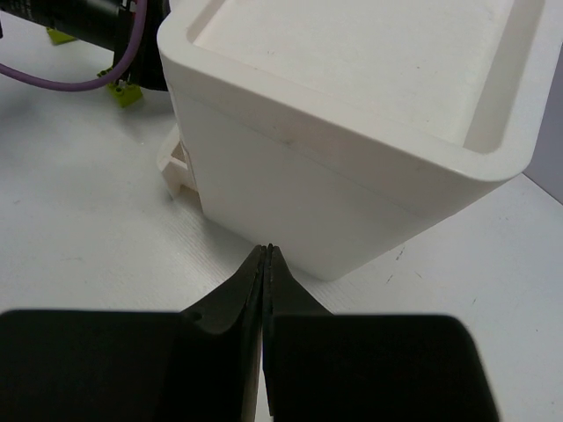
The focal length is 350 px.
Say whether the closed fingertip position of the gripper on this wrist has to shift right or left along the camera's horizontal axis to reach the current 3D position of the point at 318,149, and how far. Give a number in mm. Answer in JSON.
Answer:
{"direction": "right", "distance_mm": 25}

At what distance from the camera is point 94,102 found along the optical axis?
0.439m

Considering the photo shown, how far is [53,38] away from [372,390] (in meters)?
0.584

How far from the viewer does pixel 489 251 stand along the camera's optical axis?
0.441m

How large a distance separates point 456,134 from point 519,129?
0.037m

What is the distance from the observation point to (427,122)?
7.52 inches

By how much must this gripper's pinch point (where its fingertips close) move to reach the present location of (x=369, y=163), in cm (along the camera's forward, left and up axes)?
(2.3, -5.0, 4.3)

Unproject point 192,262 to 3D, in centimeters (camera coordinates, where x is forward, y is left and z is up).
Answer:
(38.9, 10.1, -5.2)

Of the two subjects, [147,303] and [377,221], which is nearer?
[377,221]

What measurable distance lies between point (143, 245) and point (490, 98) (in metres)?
0.351

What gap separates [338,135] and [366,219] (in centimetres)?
7.7

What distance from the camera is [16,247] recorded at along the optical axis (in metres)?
0.369

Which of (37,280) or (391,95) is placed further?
(37,280)

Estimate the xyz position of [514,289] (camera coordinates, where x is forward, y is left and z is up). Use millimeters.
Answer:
(427, -291, -92)

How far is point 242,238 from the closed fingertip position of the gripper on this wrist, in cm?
25.9

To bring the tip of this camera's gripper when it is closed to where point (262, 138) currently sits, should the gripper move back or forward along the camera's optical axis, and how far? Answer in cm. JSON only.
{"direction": "forward", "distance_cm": 4.7}

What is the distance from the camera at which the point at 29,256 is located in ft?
1.209

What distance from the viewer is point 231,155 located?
23.3 cm

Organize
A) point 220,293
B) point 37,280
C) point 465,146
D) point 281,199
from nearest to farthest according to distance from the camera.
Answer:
point 220,293, point 465,146, point 281,199, point 37,280

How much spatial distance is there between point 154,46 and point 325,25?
8.83 inches

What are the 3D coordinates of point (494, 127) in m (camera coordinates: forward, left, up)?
(0.167, -0.105, 0.043)

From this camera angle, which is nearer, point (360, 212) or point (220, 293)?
point (220, 293)

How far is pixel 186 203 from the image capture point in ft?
1.348

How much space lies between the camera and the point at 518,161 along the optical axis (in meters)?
0.150

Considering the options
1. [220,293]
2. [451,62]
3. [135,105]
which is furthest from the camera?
[135,105]

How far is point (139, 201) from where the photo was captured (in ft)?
1.326

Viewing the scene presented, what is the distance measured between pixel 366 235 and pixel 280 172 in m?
0.077
